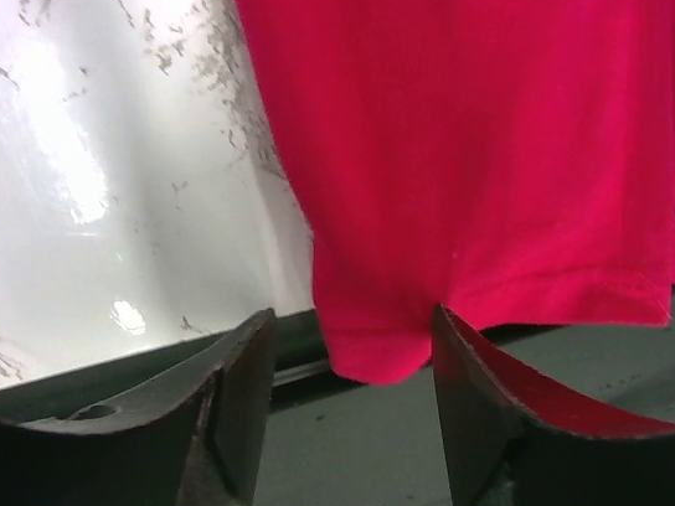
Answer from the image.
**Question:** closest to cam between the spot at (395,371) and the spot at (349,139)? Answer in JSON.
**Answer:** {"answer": "spot at (349,139)"}

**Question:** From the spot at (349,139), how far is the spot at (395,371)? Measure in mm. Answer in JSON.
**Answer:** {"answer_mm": 75}

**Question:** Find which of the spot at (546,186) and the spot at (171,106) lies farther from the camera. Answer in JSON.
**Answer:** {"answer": "spot at (546,186)"}

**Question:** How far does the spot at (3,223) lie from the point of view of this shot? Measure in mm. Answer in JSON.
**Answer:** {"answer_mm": 125}

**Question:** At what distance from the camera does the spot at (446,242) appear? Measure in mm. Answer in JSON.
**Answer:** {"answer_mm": 146}

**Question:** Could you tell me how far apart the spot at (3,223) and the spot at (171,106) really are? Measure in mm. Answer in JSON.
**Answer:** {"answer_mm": 52}

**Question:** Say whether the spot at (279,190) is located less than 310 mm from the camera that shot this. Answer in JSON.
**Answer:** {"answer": true}

